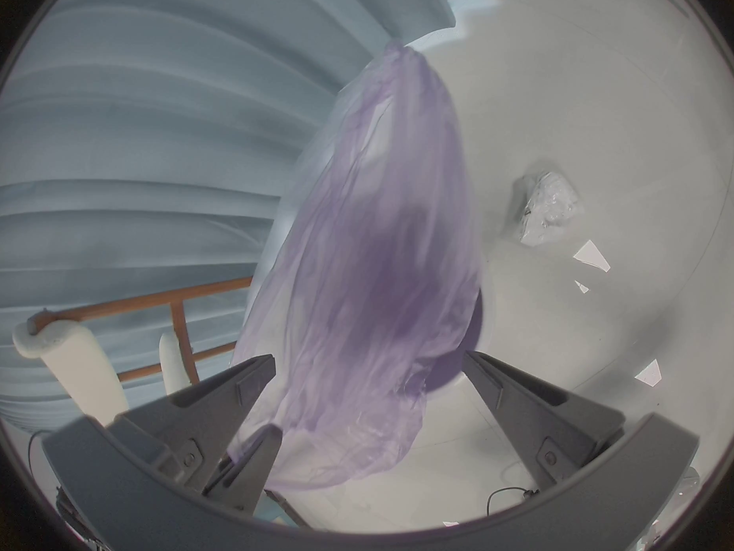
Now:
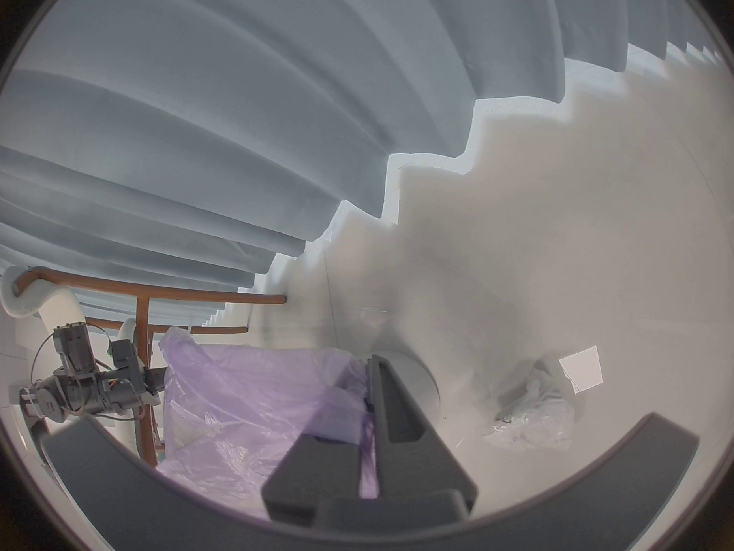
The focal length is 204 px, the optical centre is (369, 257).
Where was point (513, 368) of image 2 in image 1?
[510, 190]
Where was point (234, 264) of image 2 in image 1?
[249, 256]
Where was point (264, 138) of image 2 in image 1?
[277, 94]
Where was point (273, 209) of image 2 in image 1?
[278, 173]
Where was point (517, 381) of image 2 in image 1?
[519, 197]
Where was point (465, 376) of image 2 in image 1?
[482, 216]
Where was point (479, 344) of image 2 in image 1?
[478, 188]
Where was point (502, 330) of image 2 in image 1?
[487, 170]
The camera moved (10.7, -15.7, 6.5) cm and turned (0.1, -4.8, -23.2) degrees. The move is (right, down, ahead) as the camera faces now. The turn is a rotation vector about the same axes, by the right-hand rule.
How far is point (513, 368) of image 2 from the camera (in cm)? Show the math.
In image 1: (510, 190)
Lens distortion: too large to triangulate
Estimated depth ≈ 22.1 cm
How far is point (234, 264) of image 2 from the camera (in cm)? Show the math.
In image 1: (249, 256)
Lens distortion: too large to triangulate
Estimated depth ≈ 50.5 cm
